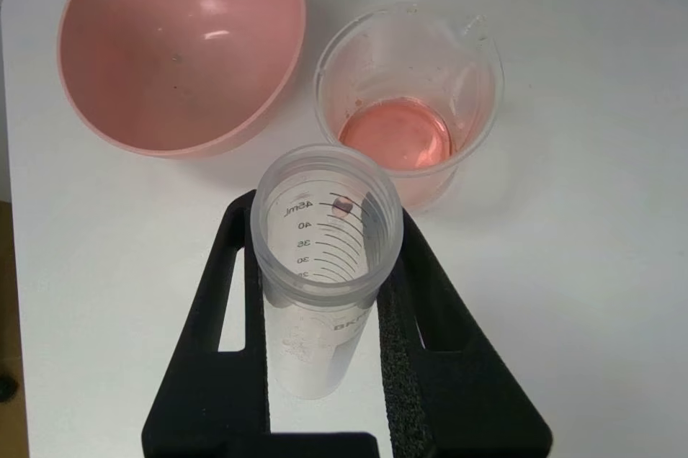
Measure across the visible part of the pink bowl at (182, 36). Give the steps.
Actual span ≈ 14.4 cm
Edges: (59, 63), (296, 63)
Apparent span = 296 - 59 = 237 px
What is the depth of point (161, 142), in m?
0.309
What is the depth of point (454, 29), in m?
0.208
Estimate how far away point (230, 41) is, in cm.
32.7
